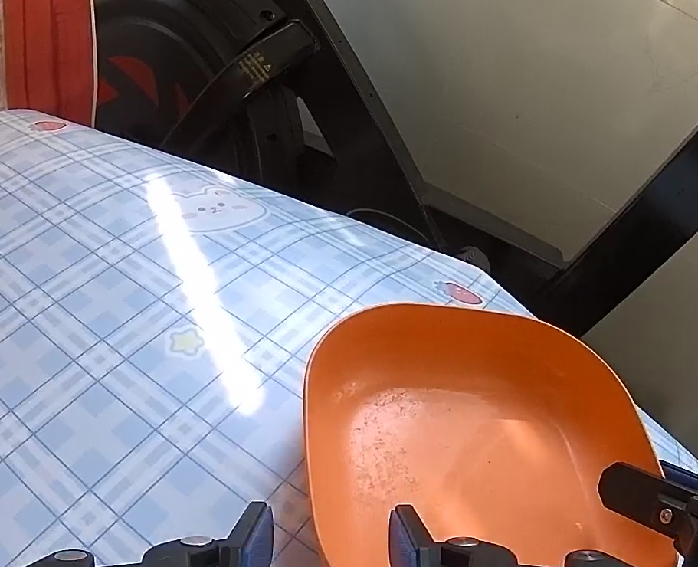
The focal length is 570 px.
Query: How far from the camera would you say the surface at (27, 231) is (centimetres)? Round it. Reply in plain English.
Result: 26 centimeters.
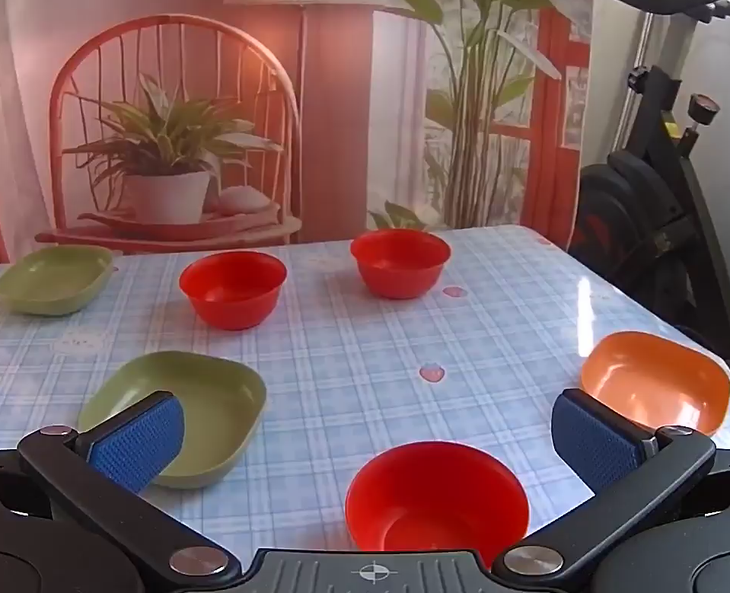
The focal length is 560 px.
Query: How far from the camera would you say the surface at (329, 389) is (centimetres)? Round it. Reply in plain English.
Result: 53 centimeters.
